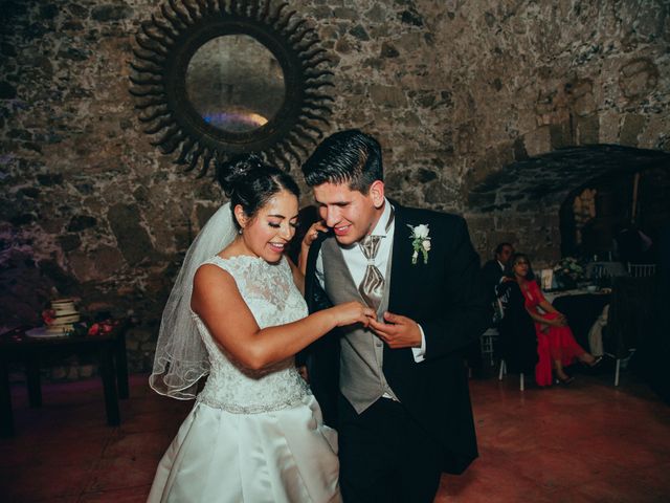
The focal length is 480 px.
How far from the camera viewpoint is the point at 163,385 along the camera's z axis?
2.08m

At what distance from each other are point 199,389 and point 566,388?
3244mm

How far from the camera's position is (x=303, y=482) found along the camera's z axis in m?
1.67

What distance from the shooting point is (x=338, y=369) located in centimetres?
185

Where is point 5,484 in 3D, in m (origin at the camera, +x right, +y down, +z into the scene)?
(-1.96, 1.39, 2.85)

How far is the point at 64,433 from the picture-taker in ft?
11.8

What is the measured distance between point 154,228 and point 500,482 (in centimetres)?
389

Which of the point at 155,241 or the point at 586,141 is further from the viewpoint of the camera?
the point at 155,241

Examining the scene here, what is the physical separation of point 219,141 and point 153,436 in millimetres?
2902

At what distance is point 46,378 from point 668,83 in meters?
6.00

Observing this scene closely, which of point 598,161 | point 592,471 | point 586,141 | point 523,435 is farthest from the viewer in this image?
point 598,161

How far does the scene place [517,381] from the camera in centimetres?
444

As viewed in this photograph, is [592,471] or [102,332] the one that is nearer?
[592,471]

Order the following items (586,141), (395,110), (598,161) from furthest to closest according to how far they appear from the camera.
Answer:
(395,110), (598,161), (586,141)

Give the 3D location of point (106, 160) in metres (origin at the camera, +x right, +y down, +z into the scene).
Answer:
(-2.29, -0.91, 4.79)

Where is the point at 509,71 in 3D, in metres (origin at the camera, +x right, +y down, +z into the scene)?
(1.68, -1.73, 4.62)

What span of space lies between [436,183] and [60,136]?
13.2 ft

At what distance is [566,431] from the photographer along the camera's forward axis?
10.9ft

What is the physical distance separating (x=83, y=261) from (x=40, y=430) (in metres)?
1.72

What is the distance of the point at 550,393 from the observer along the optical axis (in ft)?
13.4

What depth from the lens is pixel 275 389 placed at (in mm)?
1780

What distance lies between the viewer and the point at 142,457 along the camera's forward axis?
315cm

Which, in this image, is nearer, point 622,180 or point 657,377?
point 657,377
